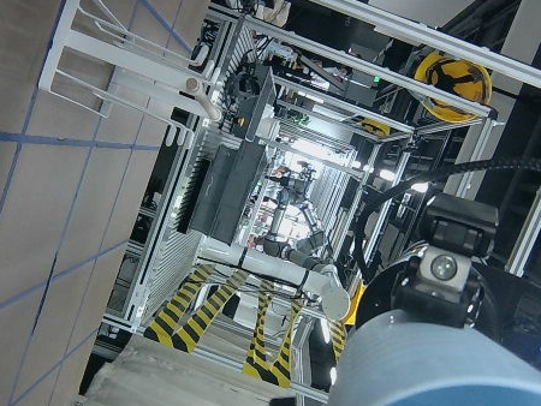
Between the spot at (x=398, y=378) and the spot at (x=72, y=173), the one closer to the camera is the spot at (x=398, y=378).
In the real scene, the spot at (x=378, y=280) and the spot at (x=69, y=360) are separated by 110.6 cm, point to point.
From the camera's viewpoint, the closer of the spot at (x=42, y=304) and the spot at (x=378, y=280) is the spot at (x=378, y=280).
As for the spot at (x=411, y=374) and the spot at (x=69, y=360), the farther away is the spot at (x=69, y=360).
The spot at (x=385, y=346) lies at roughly 18.0 cm from the camera.
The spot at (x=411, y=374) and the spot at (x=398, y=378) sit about 0.4 cm from each other.
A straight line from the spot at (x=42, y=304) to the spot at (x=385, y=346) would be 86.8 cm long.
